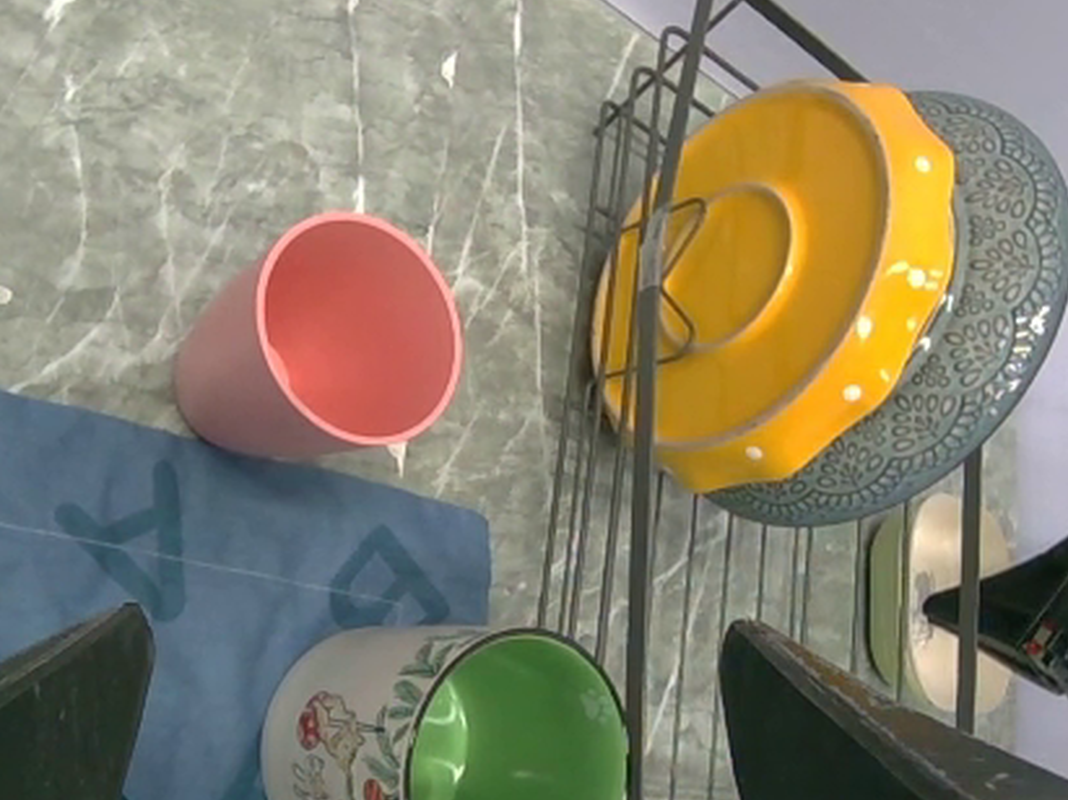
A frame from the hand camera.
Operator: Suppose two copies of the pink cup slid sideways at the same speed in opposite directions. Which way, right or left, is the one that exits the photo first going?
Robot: left
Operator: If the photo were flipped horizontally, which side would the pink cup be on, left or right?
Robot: right
